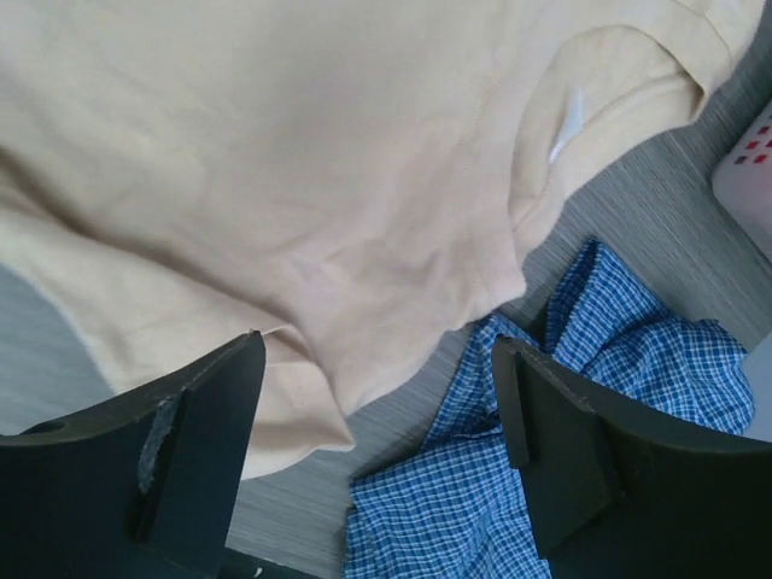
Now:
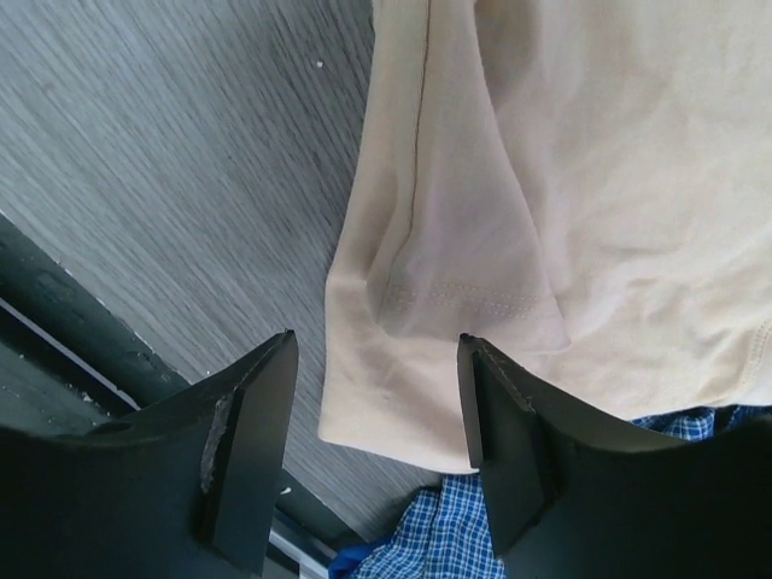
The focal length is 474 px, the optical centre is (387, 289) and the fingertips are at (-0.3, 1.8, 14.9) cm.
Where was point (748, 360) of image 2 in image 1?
[464, 264]
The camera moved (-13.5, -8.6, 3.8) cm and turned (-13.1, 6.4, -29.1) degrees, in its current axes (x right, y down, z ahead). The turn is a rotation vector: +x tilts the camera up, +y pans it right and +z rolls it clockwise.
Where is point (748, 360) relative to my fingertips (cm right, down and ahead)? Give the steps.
In image 1: (464, 264)
Lens distortion: small
With the camera's turn undone = (464, 264) rotated by (13.1, -6.4, 29.1) degrees = (444, 187)
Parallax in x = 444 − 748 = -304 px
Pixels from centre = 444 − 387 = 57 px
Depth = (focal length × move right − pixels from centre × move ahead) / parallax = (474 × (-13.5) − 57 × 3.8) / (-304) = (-6399 − 216.6) / (-304) = -6615.6 / (-304) = 21.8 cm
Right of the camera ≈ 16.8 cm
Down from the camera ≈ 3.3 cm
Offset = (right, down, depth) − fingertips = (16.8, 3.3, 21.8) − (-0.3, 1.8, 14.9) = (17.1, 1.5, 6.9) cm
Between the fingers? no
